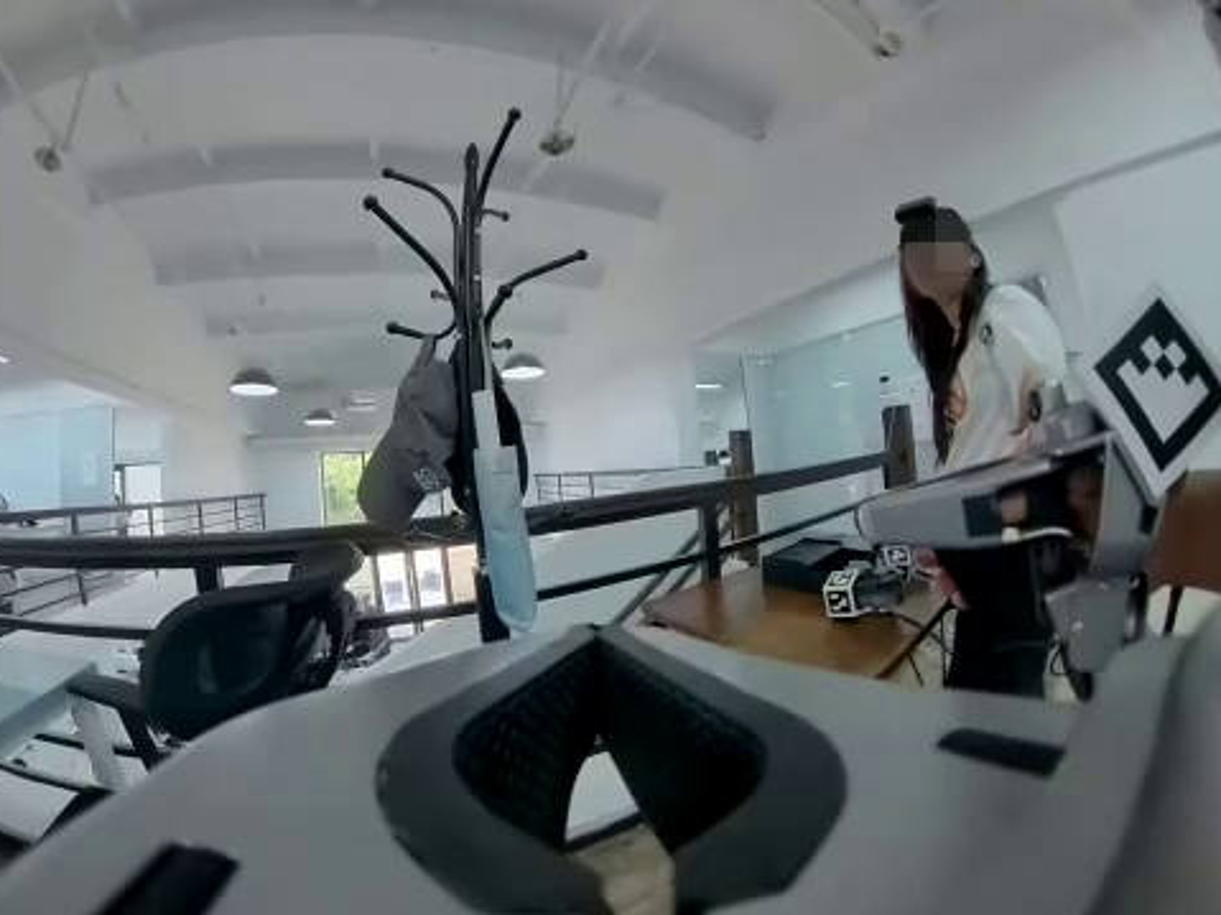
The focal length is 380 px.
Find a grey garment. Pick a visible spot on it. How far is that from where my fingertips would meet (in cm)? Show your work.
Where the fingertips would meet: at (619, 608), depth ≈ 11.0 cm
Grey garment: at (404, 470), depth ≈ 51.2 cm
Ahead = object depth - fingertip depth = 51.2 - 11.0 = 40.2 cm
Right of the fingertips ≈ -27.7 cm
Down from the fingertips ≈ 0.0 cm
Distance = sqrt(ahead^2 + right^2 + down^2) = sqrt(40.2^2 + (-27.7)^2 + 0.0^2) = 48.8 cm
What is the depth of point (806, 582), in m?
0.900
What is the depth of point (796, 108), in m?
2.285
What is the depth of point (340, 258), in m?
3.568
